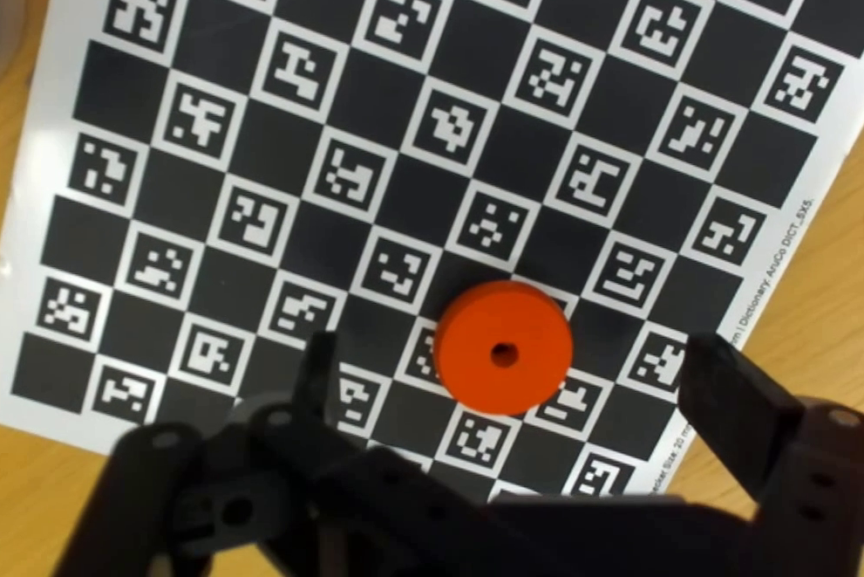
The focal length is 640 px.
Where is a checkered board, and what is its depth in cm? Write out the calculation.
Pixel: (352, 130)
Endpoints: (5, 224), (806, 224)
Size in the image = 806 - 5 = 801 px
True size ≈ 21.1 cm
Depth = focal length × true size / size in the image = 640 × 21.1 / 801 = 16.9 cm
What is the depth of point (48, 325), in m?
0.17
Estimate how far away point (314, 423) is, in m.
0.11
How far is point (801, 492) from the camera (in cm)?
8.9
